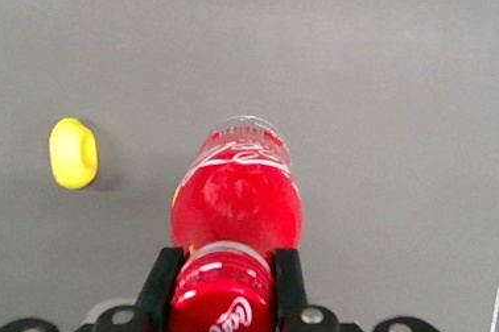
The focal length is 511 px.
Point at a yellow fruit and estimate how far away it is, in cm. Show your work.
Pixel: (73, 152)
Edge pixels: (69, 118), (77, 189)
Span in pixels = √((77 - 69)² + (189 - 118)²) = 71 px
Actual span ≈ 8.4 cm
Depth = focal length × actual span / span in pixels = 511 × 8.4 / 71 = 60.5 cm
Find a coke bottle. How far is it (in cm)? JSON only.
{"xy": [235, 195], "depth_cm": 16.7}
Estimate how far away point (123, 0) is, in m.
0.617
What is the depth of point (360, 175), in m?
0.648
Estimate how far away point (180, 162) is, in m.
0.638
